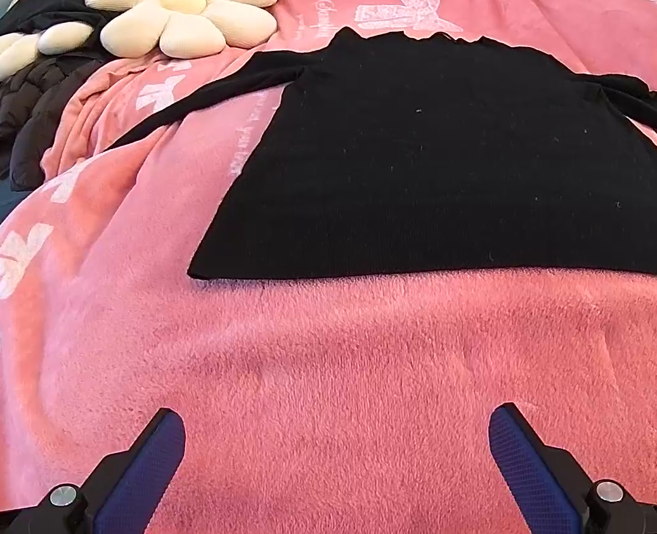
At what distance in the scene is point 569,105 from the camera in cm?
33.7

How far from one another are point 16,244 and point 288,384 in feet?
1.401

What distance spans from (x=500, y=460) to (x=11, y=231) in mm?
561

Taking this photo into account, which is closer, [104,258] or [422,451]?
[422,451]

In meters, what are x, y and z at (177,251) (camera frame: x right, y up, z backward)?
(-0.106, 0.012, -0.265)

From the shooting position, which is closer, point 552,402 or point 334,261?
point 552,402

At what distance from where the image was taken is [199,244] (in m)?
0.262

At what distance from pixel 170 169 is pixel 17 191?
53.4 cm

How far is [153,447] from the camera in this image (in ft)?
0.284

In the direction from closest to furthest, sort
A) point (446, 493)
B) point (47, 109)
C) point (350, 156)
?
point (446, 493)
point (350, 156)
point (47, 109)

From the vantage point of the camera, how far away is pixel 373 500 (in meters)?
0.141

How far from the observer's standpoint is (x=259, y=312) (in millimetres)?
210

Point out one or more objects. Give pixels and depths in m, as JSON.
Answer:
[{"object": "cream flower cushion", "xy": [186, 6], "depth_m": 0.779}, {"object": "pink blanket", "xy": [337, 385], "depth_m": 0.178}]

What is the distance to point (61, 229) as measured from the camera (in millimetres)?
382

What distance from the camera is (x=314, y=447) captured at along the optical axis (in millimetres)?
161

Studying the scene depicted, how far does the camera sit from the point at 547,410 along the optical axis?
15.3 centimetres

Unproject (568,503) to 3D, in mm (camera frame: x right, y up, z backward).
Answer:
(50, -47, -59)

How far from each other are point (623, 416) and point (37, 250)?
538 mm
